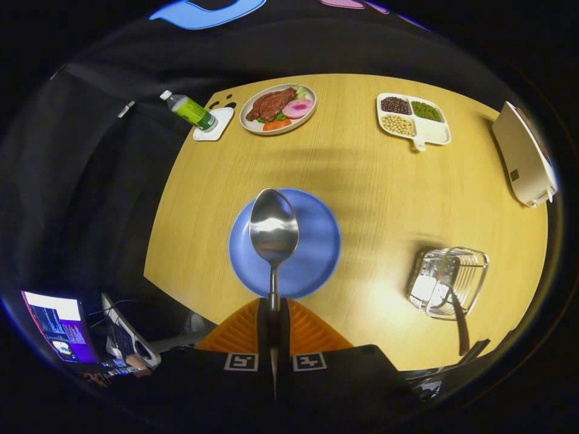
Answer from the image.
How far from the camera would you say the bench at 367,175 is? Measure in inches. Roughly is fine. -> 12 in
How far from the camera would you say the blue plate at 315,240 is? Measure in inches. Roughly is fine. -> 12 in
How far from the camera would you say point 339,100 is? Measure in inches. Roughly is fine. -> 15 in
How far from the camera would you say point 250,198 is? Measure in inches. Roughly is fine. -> 15 in
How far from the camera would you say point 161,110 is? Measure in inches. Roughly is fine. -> 26 in
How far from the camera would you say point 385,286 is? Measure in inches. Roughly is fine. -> 10 in
